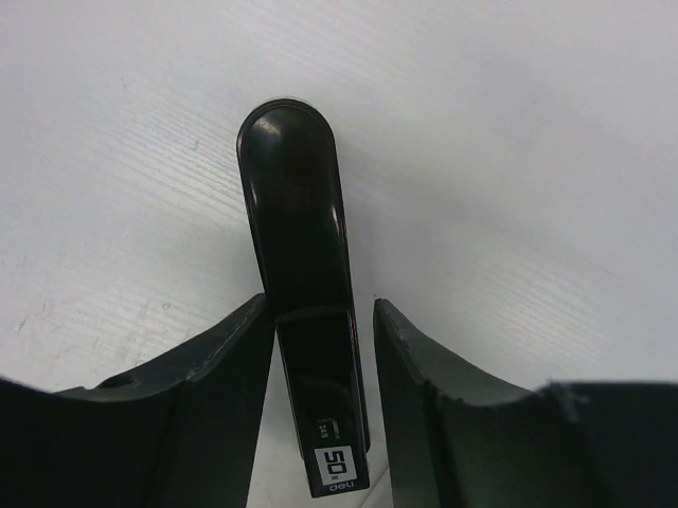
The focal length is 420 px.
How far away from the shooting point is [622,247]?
0.607 feet

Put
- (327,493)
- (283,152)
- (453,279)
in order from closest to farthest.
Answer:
(283,152) → (327,493) → (453,279)

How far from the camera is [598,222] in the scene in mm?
183

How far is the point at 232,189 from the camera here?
0.170 meters

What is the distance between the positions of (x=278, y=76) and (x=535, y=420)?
16.2 centimetres

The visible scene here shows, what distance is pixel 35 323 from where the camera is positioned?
172 millimetres

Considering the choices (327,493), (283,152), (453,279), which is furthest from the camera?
(453,279)

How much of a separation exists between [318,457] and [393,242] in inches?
3.50

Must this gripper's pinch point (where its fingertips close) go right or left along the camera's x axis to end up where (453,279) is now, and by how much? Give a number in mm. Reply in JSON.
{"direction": "right", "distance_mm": 56}

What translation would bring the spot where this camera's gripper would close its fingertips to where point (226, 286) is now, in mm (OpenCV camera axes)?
(-42, -5, 26)

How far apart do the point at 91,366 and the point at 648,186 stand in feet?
0.837

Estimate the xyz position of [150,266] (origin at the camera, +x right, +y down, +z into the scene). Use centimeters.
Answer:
(-7.7, 0.3, 17.2)

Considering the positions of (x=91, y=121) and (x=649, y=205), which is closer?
(x=91, y=121)

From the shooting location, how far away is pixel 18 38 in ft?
0.511

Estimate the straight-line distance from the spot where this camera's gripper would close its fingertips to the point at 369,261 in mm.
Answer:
38

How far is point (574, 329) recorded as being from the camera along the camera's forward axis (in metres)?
0.190

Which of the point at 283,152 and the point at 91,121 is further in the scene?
the point at 91,121

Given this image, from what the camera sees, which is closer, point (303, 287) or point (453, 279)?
point (303, 287)

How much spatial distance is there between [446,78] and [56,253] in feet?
0.572

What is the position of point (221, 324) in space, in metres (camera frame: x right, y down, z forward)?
(-0.030, 0.017, 0.110)

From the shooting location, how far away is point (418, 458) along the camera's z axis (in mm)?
58

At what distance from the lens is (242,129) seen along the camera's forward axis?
0.372 feet

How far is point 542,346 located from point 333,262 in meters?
0.121

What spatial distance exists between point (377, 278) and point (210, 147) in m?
0.088

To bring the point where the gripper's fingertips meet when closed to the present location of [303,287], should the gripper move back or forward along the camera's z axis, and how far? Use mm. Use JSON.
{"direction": "back", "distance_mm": 22}

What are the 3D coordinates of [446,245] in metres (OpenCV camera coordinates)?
(0.047, -0.006, 0.179)

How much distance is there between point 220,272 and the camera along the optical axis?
6.87 inches
